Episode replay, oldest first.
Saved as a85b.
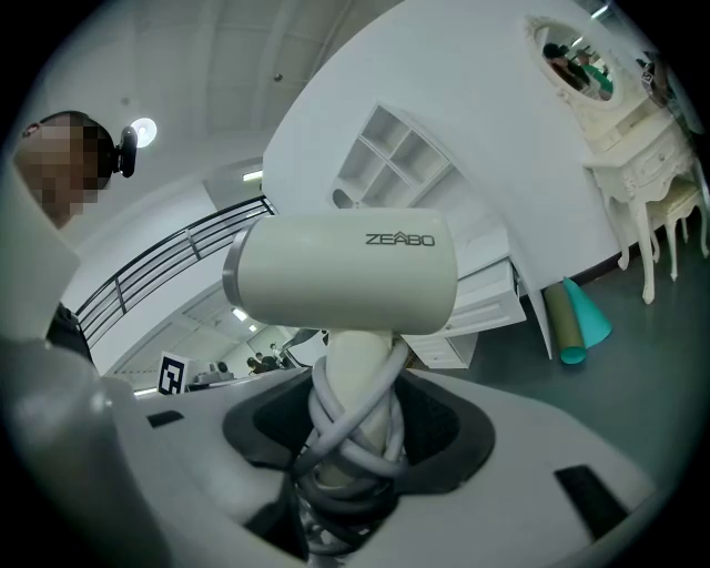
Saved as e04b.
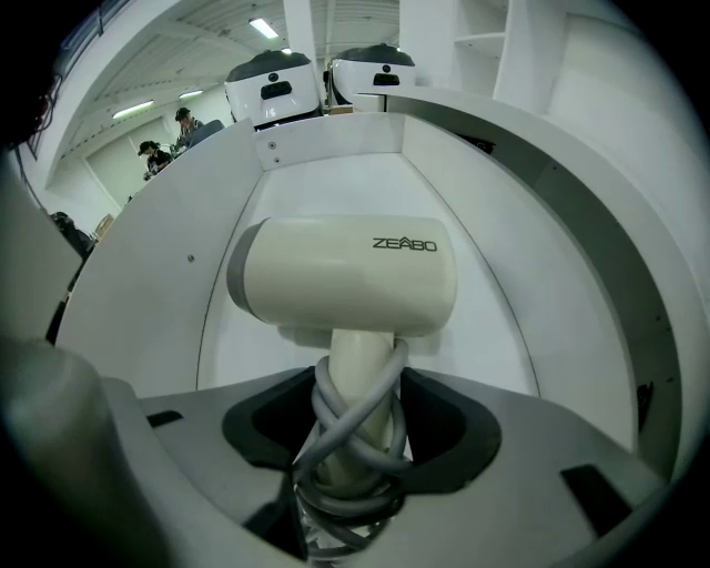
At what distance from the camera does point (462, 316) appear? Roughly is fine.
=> 129 millimeters
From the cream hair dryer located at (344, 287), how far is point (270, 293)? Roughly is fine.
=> 41 millimeters
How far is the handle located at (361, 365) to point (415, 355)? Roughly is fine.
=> 54 millimeters
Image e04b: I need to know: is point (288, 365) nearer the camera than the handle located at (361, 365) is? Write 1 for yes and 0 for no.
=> 0
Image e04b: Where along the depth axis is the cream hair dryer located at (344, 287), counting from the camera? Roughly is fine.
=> 80 millimeters
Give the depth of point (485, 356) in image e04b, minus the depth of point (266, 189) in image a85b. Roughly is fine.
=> -2664 millimeters
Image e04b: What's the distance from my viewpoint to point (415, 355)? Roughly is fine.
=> 116 millimeters
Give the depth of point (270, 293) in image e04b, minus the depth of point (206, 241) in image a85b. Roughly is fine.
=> -2183 millimeters
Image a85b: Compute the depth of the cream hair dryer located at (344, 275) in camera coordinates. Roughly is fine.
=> 80 millimeters
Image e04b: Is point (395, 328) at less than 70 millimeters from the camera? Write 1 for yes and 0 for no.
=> 0
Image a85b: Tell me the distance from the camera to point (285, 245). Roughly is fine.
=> 86 millimeters
